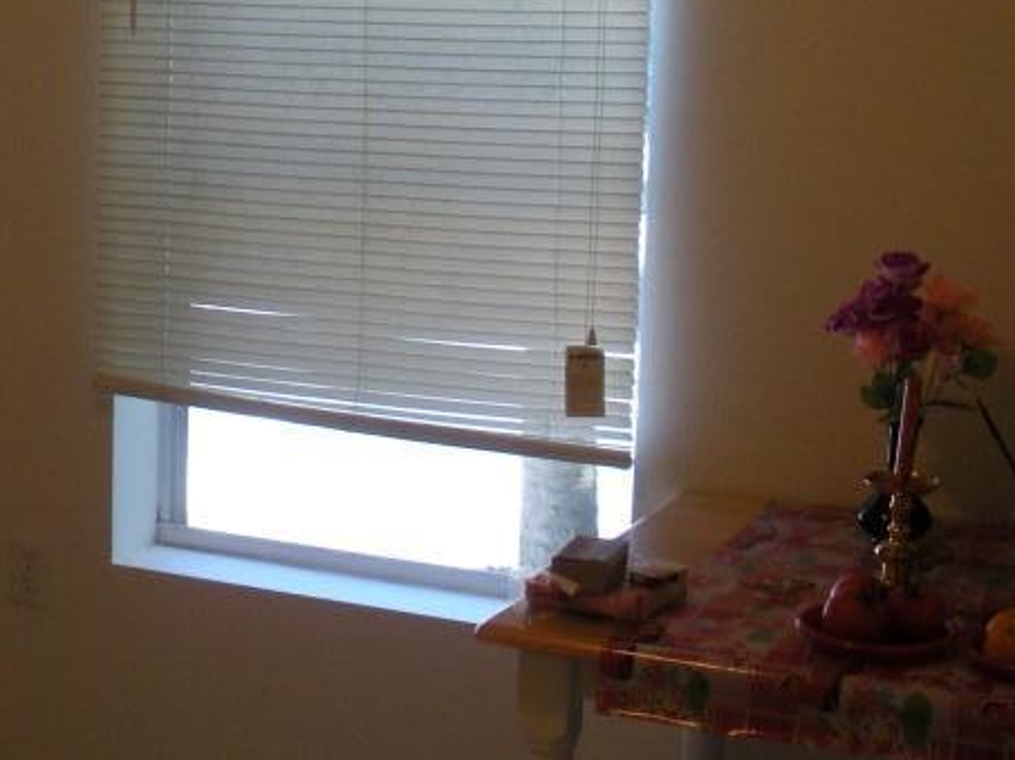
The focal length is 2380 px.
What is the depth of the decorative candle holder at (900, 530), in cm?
293.6
